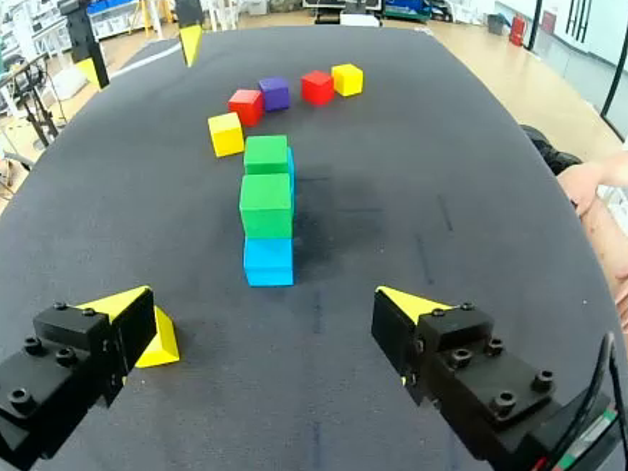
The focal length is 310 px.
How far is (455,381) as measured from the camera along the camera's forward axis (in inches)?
2.29

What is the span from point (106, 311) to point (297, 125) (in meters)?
0.29

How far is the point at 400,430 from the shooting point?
0.15 m

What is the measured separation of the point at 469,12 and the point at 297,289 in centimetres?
483.2

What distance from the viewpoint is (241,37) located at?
0.50 m

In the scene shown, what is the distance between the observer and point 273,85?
0.32 meters

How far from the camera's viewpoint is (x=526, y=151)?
30.2 cm

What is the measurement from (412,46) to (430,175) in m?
0.38

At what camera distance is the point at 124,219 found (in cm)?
23.5

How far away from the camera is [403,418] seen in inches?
6.07

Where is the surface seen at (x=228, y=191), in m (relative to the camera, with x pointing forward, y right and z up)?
(0.259, -0.075, 0.039)

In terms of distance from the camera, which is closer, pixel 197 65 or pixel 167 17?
pixel 197 65

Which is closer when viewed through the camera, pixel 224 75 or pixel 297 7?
pixel 224 75

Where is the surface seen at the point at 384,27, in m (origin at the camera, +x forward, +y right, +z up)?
(0.550, 0.176, 0.453)

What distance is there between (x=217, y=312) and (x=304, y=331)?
59 mm

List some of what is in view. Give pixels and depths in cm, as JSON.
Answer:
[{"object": "green cubes", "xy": [267, 204], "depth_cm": 17.3}, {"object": "lone yellow cube", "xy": [161, 347], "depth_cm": 14.9}, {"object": "blue cubes", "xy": [268, 261], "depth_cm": 18.7}]

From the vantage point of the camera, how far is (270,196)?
0.18 m

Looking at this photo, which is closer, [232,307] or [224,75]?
[232,307]
